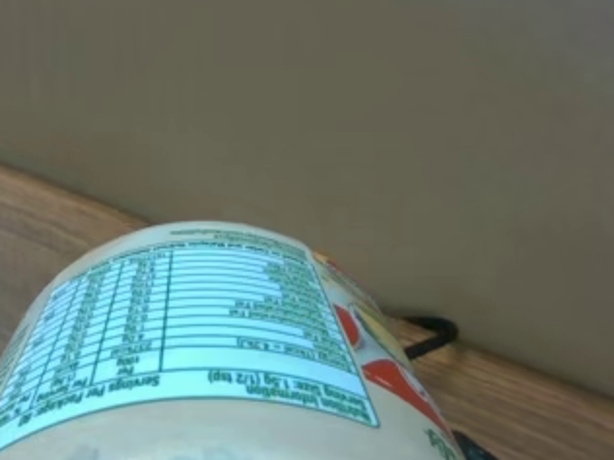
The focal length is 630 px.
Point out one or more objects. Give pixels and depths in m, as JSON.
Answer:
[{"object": "jar", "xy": [195, 371], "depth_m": 0.068}, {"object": "plain wall", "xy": [368, 39], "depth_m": 0.196}]

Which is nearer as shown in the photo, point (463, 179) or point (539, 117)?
point (539, 117)

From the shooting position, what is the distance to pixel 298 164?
241mm

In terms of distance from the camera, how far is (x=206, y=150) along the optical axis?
247mm

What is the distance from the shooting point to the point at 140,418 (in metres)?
0.062

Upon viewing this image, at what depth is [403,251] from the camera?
0.858ft

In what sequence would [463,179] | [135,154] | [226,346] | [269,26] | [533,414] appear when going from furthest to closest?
[533,414], [135,154], [463,179], [269,26], [226,346]

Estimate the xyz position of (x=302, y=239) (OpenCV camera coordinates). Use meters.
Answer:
(-0.003, 0.004, 0.272)

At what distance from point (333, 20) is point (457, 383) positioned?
0.162 m

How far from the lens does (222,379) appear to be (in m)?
0.067

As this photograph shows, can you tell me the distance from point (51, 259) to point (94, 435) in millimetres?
215

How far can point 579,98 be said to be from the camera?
19.6cm

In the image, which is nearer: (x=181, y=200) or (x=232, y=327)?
(x=232, y=327)

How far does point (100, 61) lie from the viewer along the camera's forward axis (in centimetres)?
22.6

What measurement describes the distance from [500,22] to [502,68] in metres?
0.015

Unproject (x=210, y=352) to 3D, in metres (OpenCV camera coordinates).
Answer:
(-0.011, 0.014, 0.071)

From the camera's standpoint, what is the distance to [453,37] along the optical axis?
0.190 metres

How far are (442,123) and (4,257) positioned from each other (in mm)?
180
